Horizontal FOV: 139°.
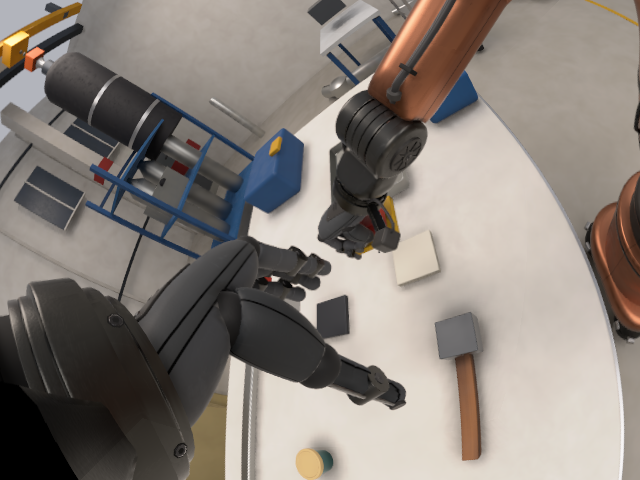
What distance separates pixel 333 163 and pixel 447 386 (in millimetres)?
700

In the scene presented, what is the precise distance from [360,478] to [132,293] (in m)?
4.978

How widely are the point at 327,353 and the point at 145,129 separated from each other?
320.0cm

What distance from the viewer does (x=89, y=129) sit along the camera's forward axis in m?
3.757

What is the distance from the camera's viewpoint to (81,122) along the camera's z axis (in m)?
3.612

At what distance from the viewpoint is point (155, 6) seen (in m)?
2.731

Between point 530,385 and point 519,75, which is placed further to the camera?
point 519,75

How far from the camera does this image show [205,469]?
1331 mm

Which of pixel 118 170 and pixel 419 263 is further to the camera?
pixel 118 170

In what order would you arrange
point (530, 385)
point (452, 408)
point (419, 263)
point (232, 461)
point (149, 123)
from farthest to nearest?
point (149, 123), point (232, 461), point (419, 263), point (452, 408), point (530, 385)

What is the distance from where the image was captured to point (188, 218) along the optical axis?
2.253 meters

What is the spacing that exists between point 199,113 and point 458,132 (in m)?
5.862

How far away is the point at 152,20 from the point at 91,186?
3.434 metres

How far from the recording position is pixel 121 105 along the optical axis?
6.697 ft

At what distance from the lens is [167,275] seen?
4.560 meters

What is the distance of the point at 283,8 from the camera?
3.204 meters

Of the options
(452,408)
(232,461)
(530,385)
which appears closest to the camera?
(530,385)

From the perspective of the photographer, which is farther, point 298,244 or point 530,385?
point 298,244

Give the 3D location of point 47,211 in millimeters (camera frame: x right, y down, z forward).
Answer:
(-4730, -495, 2792)

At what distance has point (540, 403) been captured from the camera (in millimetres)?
229

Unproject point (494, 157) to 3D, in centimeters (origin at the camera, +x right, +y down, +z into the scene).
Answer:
(36.0, -17.0, 44.3)

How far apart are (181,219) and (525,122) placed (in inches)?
120.20

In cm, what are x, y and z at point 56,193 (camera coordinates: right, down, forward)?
(-475.1, -83.8, 299.3)
